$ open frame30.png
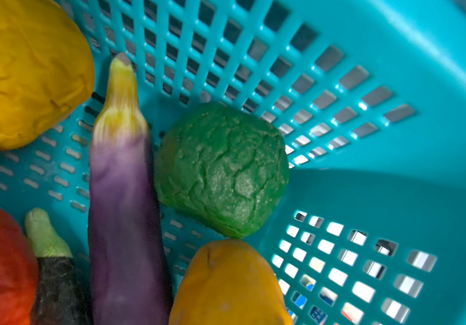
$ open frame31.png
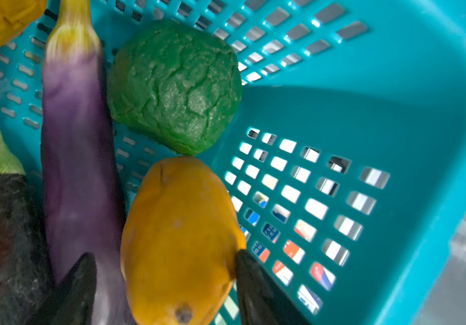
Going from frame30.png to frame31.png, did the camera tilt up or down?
down
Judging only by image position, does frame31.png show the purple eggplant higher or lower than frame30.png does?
higher
